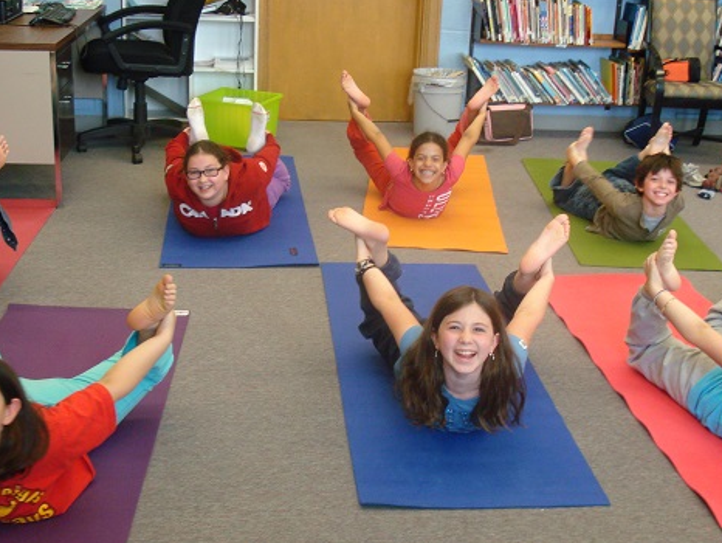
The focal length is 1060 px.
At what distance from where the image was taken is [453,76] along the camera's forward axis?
20.4 ft

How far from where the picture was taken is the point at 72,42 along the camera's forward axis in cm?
520

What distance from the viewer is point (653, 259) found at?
3223mm

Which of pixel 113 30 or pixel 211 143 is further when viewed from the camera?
pixel 113 30

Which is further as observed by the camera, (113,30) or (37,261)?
(113,30)

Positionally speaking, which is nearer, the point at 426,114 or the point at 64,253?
the point at 64,253

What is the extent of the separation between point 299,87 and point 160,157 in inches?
49.5

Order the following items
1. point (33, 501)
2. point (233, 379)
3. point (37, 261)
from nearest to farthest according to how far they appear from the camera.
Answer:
1. point (33, 501)
2. point (233, 379)
3. point (37, 261)

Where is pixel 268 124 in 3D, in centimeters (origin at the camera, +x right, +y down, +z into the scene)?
(-49, -78, 564)

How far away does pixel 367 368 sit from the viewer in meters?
3.41

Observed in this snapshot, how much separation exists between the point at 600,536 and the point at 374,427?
0.72 metres

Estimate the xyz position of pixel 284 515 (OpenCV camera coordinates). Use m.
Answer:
(-0.19, 0.60, 2.64)

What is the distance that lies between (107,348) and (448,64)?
3696 millimetres

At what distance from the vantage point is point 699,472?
2.91 meters

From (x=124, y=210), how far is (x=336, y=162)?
1367 mm

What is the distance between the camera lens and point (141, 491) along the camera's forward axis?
8.87ft

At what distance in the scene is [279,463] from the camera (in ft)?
9.43

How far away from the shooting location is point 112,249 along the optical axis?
4.35 metres

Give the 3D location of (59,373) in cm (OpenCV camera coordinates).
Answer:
(-92, 31, 325)

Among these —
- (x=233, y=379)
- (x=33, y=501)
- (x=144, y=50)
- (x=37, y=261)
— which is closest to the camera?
(x=33, y=501)

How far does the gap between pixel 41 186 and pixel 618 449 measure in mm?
3247

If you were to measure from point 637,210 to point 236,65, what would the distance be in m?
2.79

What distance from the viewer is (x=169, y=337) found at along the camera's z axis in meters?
2.77
